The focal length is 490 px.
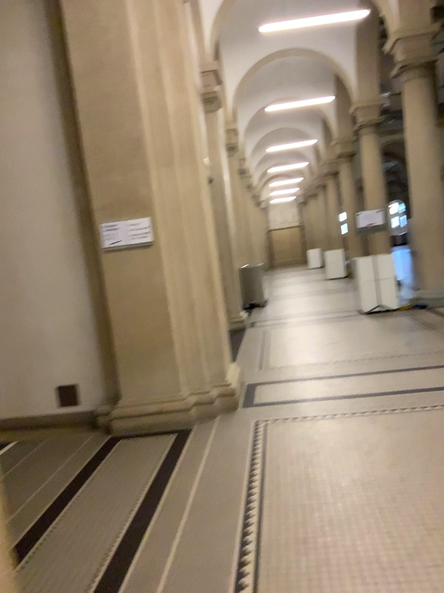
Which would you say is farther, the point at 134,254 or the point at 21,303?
the point at 21,303

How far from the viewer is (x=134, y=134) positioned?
13.7 ft

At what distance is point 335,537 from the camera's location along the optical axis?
238cm

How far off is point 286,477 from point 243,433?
884 millimetres

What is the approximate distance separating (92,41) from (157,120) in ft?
2.59

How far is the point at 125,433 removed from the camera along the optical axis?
4227 millimetres

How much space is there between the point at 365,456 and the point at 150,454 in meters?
1.57

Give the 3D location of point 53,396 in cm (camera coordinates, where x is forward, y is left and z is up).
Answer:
(472, 162, -97)

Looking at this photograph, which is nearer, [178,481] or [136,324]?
[178,481]

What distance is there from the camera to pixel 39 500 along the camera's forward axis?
3.13 meters

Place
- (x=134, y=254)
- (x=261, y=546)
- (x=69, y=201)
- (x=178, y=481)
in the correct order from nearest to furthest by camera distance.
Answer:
(x=261, y=546) < (x=178, y=481) < (x=134, y=254) < (x=69, y=201)

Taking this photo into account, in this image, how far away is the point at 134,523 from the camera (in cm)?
275

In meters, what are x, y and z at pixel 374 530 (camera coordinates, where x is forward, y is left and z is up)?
(2.39, -0.74, -1.14)

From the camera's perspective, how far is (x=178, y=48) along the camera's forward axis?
4391 millimetres

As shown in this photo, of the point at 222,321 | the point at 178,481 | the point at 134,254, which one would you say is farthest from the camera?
the point at 222,321

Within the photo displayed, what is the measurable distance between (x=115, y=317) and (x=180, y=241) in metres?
0.88

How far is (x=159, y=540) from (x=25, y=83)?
3951 mm

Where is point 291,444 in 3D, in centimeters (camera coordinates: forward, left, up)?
(357, -50, -108)

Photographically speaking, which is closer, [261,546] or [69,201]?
[261,546]

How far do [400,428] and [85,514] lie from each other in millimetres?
2243

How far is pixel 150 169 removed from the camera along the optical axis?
4.22 m

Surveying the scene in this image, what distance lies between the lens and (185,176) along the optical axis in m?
4.46

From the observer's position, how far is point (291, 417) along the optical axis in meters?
4.16
